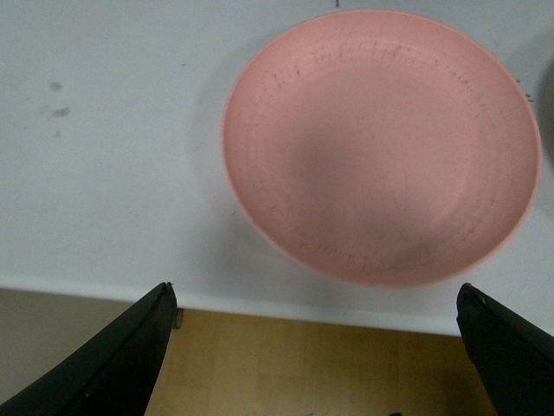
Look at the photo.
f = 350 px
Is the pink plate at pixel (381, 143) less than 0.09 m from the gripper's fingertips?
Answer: No
